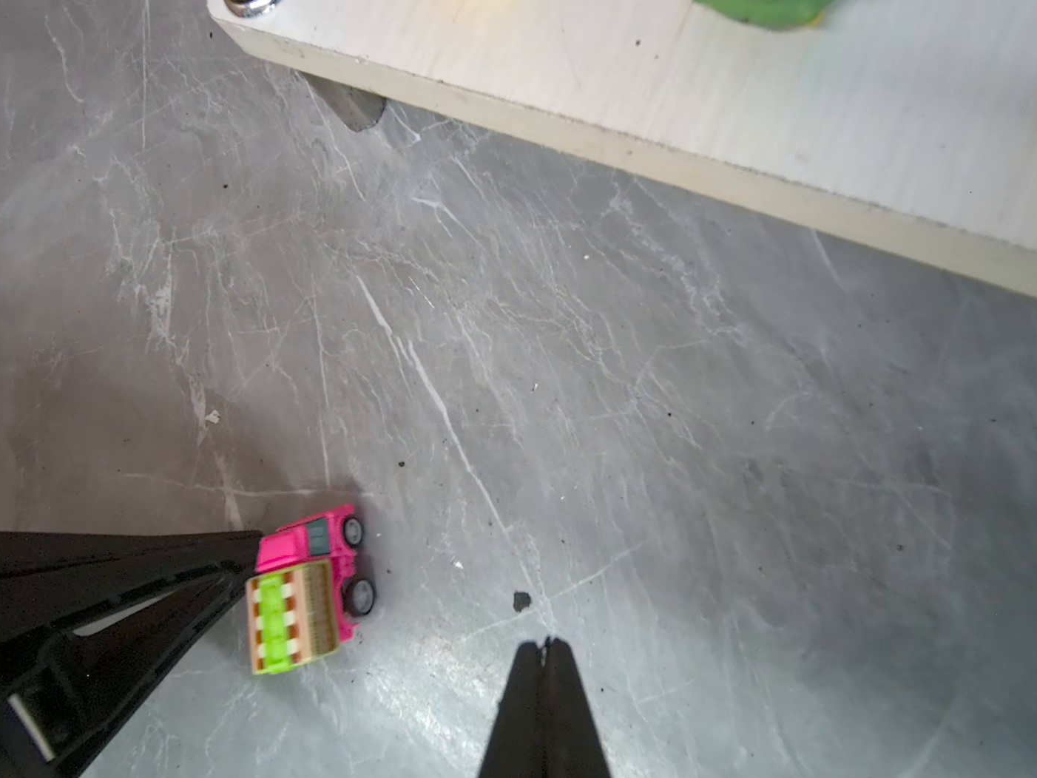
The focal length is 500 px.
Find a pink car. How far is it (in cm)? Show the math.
Location: (325, 536)
Endpoints: (288, 525), (374, 596)
Size in pixels = √((374 - 288)² + (596 - 525)²) = 112 px
Real size ≈ 4.2 cm
Distance from the camera = focal length × real size / size in pixels = 500 × 4.2 / 112 = 18.8 cm
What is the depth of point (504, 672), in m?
0.179
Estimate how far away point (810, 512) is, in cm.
16.4
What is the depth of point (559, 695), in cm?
7.7
